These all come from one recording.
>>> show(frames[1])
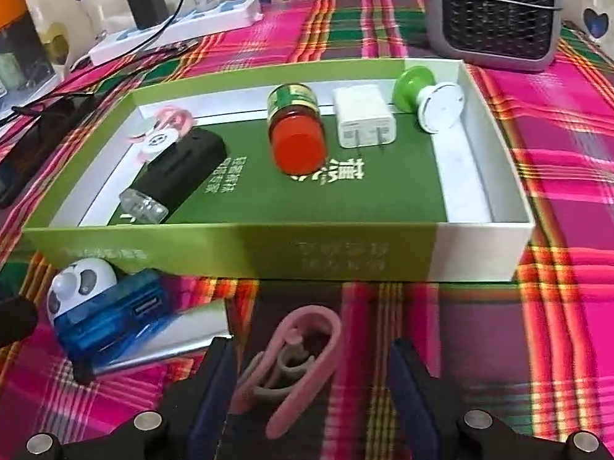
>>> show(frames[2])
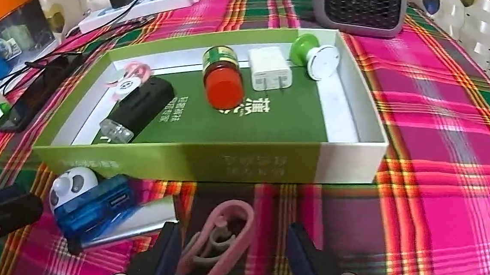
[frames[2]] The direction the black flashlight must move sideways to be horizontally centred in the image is right.
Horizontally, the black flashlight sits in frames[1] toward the left.
